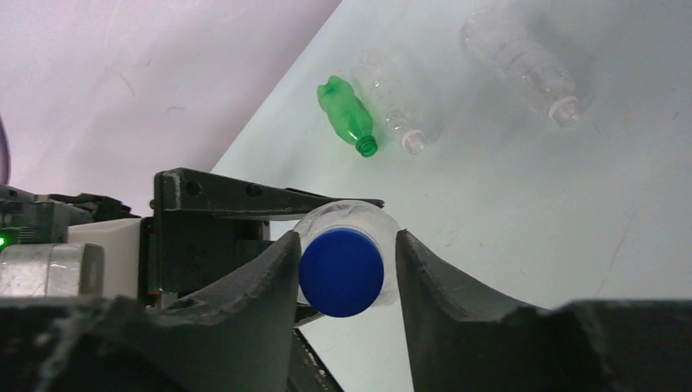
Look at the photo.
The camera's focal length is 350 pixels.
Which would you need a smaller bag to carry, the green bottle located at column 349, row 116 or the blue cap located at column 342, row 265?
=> the blue cap
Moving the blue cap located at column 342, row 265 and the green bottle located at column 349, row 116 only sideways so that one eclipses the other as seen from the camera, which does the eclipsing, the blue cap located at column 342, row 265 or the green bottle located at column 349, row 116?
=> the blue cap
